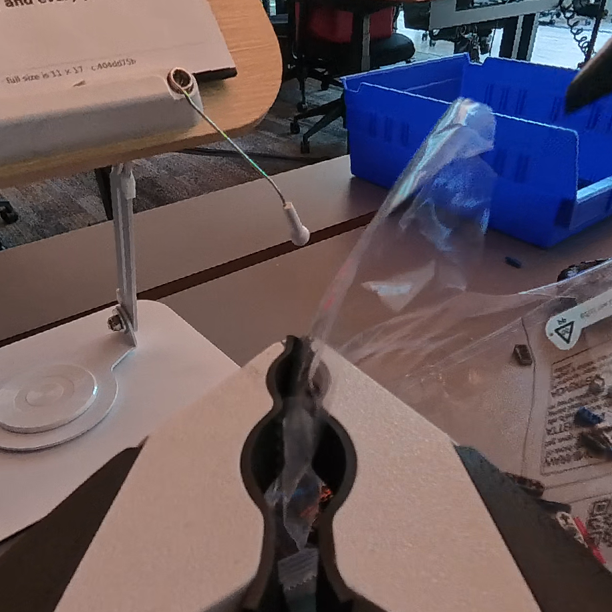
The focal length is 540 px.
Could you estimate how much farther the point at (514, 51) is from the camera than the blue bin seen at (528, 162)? 262.8 centimetres
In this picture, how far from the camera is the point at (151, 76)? 24.9 centimetres
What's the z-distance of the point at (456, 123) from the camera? 17.6 centimetres
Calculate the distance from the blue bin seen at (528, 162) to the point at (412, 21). 208.9 centimetres
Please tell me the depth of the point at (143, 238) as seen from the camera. 54.7 centimetres
